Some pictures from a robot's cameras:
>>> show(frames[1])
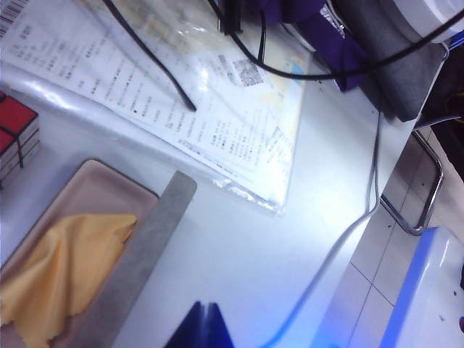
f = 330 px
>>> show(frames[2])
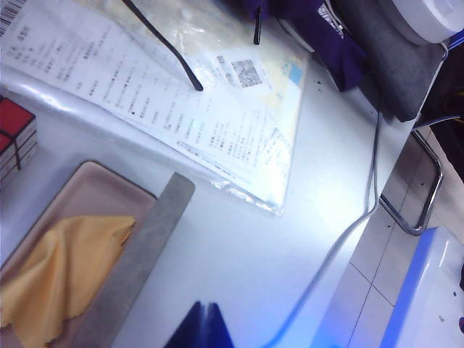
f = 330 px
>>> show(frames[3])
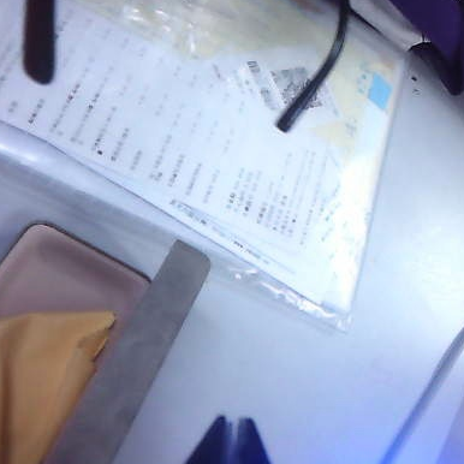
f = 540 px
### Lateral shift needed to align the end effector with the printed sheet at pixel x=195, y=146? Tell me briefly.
44 millimetres left or so.

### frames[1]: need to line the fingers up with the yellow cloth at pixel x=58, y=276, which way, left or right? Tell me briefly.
Left, that's it.

